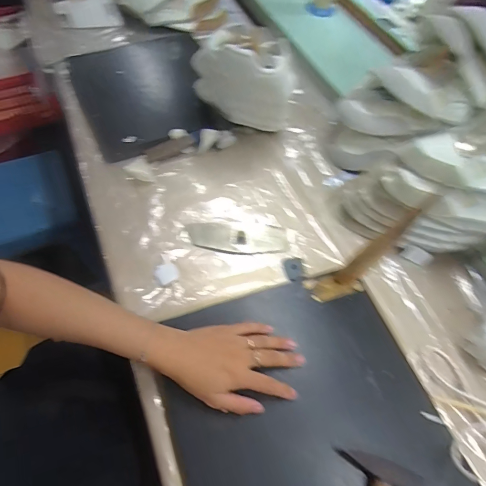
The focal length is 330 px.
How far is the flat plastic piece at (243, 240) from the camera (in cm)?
52.5
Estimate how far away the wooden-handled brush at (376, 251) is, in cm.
39.8
